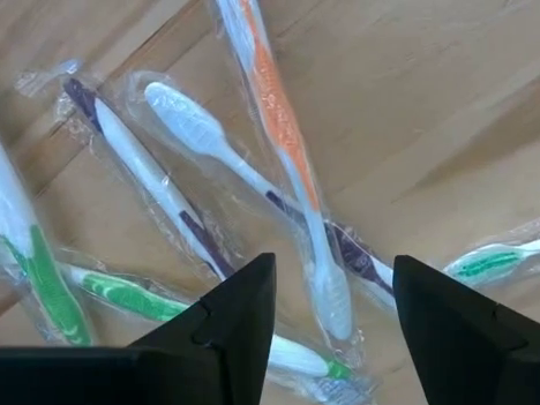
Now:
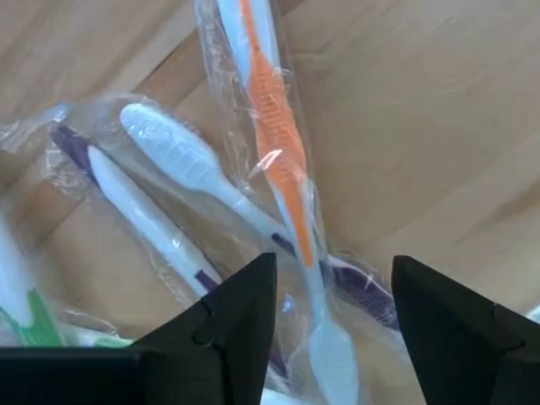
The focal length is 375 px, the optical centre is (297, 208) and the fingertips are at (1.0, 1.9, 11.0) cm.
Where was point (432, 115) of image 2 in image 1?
[373, 94]
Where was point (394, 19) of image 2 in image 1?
[341, 11]
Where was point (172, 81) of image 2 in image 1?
[159, 54]
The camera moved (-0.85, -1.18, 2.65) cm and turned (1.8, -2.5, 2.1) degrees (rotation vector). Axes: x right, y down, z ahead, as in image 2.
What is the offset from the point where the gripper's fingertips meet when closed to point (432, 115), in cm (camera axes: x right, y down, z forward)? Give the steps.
Match in image 1: (373, 94)
Lens distortion: small
Without the rotation = (373, 94) rotated by (-1.8, 2.5, -2.1) degrees = (385, 103)
Parallax in x = 385 - 432 = -47 px
Pixels from centre = 385 - 297 = 88 px
Depth = (focal length × move right - pixels from centre × move ahead) / parallax = (375 × (-0.85) - 88 × 2.65) / (-47) = (-318.75 - 233.2) / (-47) = -551.95 / (-47) = 11.7 cm
Right of the camera = (x - centre x) × depth / focal length = (432 - 297) × 11.7 / 375 = 4.2 cm
Down from the camera = (y - centre y) × depth / focal length = (115 - 208) × 11.7 / 375 = -2.9 cm
From the fingertips = (right, down, depth) - fingertips = (4.2, -2.9, 11.7) - (1.0, 1.9, 11.0) = (3.2, -4.8, 0.7) cm
Between the fingers? no
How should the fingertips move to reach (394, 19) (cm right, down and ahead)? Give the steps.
Match in image 1: (341, 11)
Lens distortion: small
Without the rotation = (341, 11) rotated by (-1.8, 2.5, -2.1) degrees = (350, 23)
Parallax in x = 350 - 394 = -44 px
Pixels from centre = 350 - 297 = 53 px
Depth = (focal length × move right - pixels from centre × move ahead) / parallax = (375 × (-0.85) - 53 × 2.65) / (-44) = (-318.75 - 140.45) / (-44) = -459.2 / (-44) = 10.4 cm
Right of the camera = (x - centre x) × depth / focal length = (394 - 297) × 10.4 / 375 = 2.7 cm
Down from the camera = (y - centre y) × depth / focal length = (19 - 208) × 10.4 / 375 = -5.2 cm
From the fingertips = (right, down, depth) - fingertips = (2.7, -5.2, 10.4) - (1.0, 1.9, 11.0) = (1.7, -7.1, -0.6) cm
Between the fingers? no
